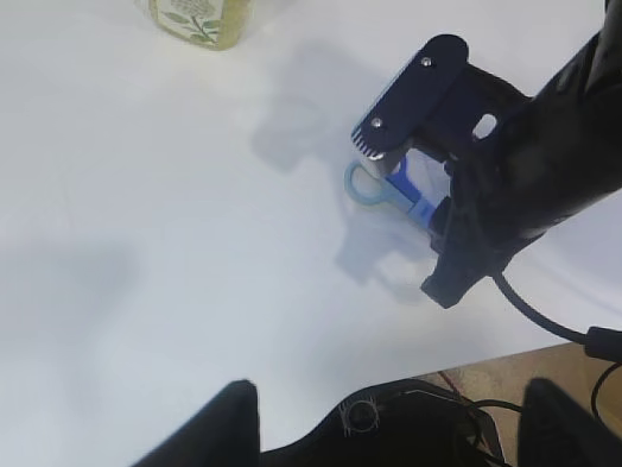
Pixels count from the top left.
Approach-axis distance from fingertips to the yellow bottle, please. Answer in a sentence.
The approach-axis offset between the TCP and the yellow bottle is 29.4 cm.
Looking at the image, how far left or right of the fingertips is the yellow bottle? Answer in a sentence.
The side offset from the fingertips to the yellow bottle works out to 11.0 cm to the left.
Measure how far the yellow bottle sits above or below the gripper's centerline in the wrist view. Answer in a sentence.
In the wrist camera image, the vertical offset of the yellow bottle from the gripper's pointing line is 8.1 cm up.
